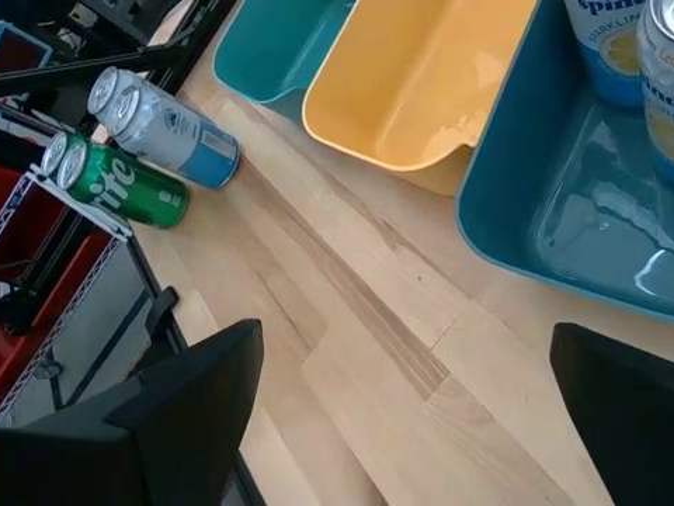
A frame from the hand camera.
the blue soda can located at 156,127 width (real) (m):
0.063
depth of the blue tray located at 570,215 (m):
0.281
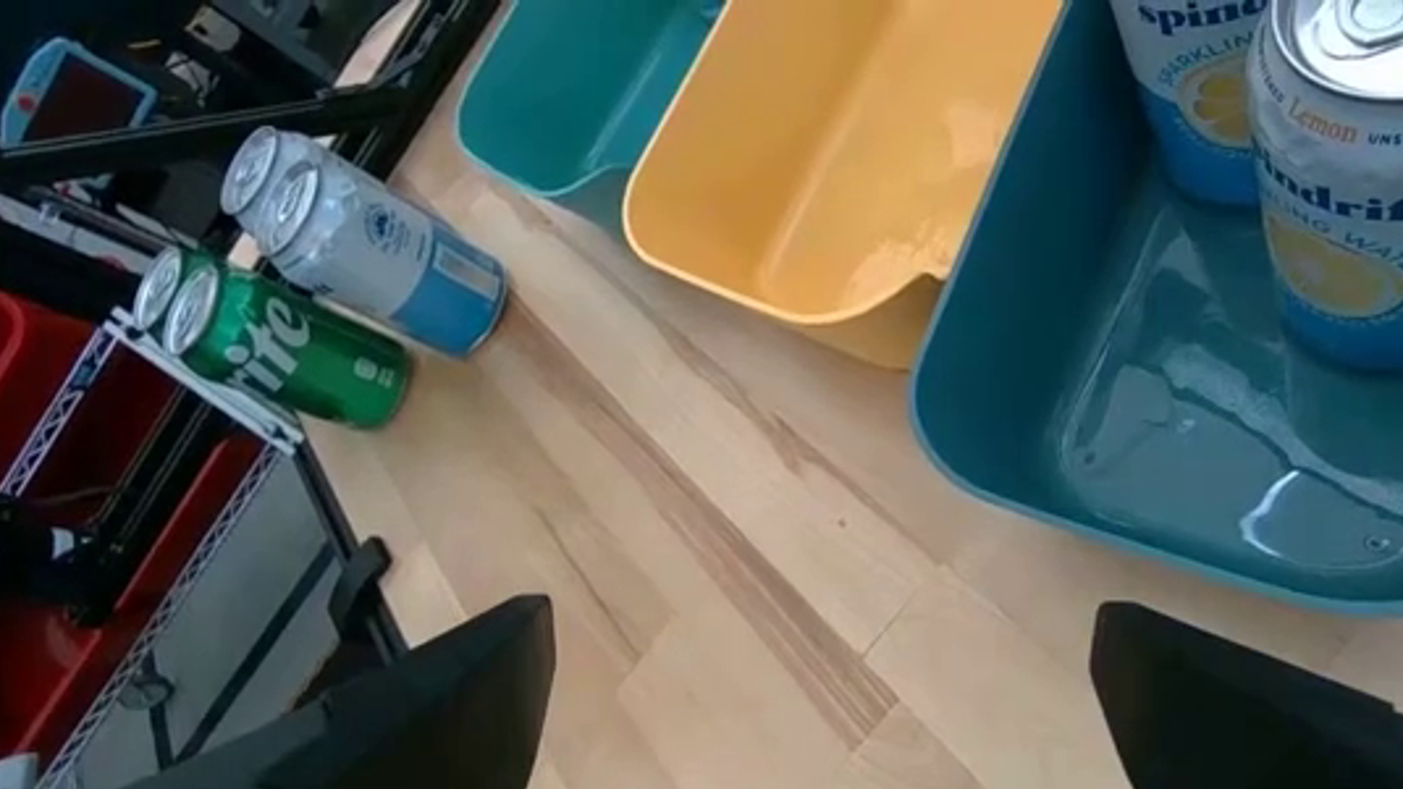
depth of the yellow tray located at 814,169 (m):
0.386
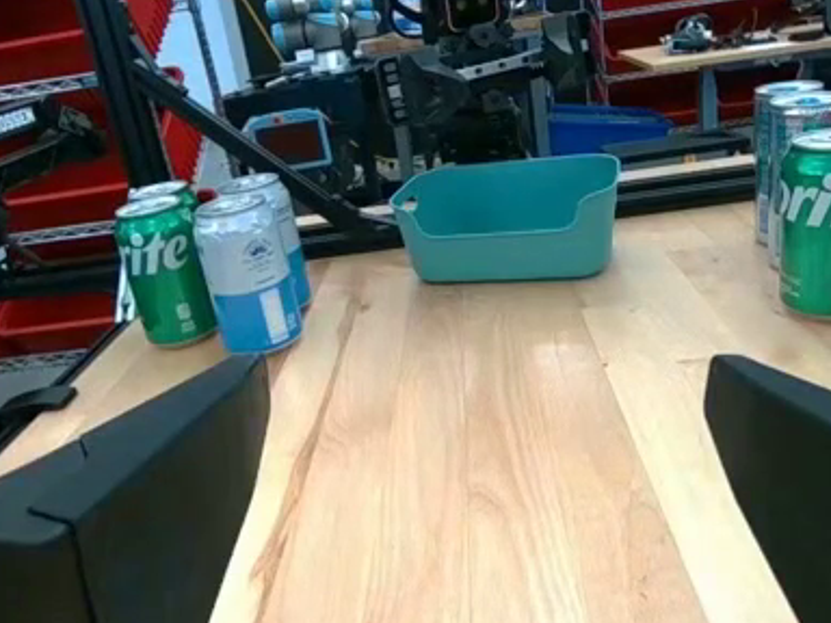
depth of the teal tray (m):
0.715
